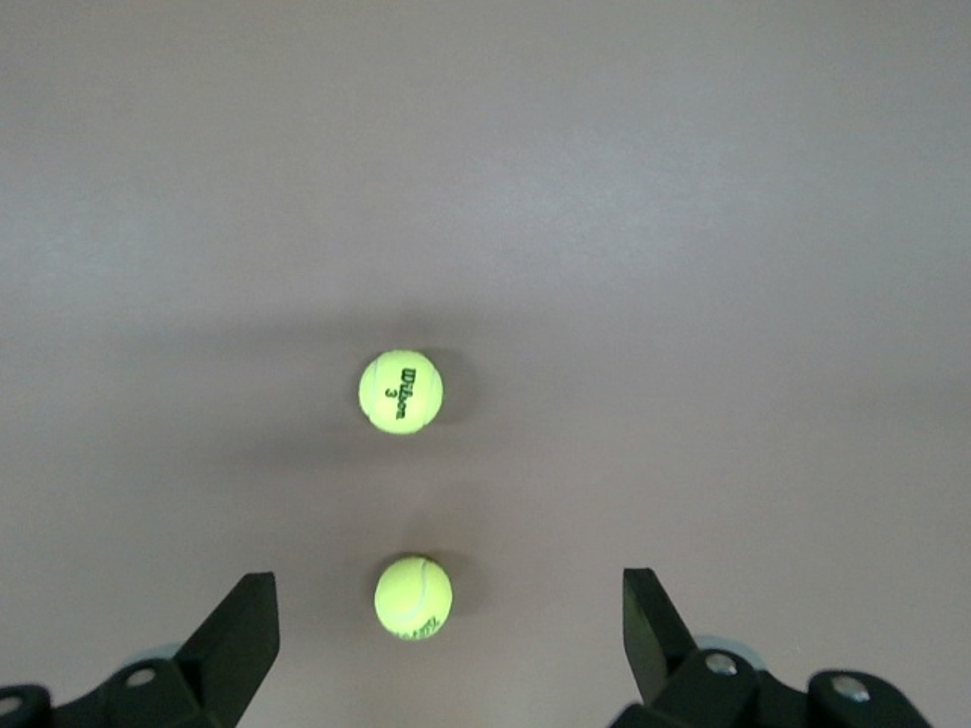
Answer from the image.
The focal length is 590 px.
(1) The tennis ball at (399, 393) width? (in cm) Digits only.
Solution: 6.6
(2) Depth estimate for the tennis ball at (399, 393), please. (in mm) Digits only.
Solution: 456
